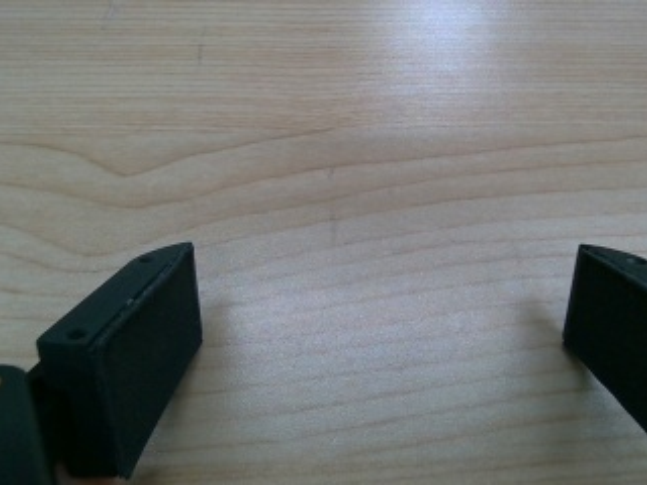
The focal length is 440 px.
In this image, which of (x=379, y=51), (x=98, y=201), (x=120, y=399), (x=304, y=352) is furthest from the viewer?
(x=379, y=51)

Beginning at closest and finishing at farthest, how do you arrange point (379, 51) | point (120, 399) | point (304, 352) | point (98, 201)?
point (120, 399), point (304, 352), point (98, 201), point (379, 51)

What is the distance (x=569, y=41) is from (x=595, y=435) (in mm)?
126

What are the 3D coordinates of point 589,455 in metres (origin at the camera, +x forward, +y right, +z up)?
(0.090, 0.056, -0.045)

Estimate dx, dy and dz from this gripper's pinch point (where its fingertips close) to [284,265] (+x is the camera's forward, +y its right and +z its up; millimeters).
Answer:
(0, -25, 2)

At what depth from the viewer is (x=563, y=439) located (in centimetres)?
9.1

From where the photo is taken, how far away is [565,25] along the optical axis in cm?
14.9

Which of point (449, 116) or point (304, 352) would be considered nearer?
point (304, 352)

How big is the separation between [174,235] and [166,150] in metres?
0.029

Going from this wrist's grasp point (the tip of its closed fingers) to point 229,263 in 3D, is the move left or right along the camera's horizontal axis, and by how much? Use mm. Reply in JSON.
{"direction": "left", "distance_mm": 39}

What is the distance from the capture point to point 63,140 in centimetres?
13.4

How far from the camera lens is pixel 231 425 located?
0.097m

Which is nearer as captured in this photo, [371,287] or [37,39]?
[371,287]

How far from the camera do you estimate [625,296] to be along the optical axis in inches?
2.83

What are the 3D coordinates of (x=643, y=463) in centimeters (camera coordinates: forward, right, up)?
(8.8, 6.7, -4.6)

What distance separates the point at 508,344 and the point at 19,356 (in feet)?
0.378

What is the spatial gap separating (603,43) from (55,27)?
189mm

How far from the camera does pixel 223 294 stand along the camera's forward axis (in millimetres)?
110

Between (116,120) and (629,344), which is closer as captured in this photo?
(629,344)

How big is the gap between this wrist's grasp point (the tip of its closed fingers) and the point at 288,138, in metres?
0.049

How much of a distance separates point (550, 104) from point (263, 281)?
0.103 meters

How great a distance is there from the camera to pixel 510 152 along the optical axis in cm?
12.6

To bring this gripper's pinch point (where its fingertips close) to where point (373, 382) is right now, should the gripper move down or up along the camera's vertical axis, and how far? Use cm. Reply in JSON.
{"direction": "down", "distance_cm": 2.4}

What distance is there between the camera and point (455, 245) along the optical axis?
0.113 meters

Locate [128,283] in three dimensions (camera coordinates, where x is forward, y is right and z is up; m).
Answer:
(0.075, -0.033, -0.007)

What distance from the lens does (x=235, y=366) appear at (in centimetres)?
10.2

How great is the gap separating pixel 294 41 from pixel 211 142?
0.160ft
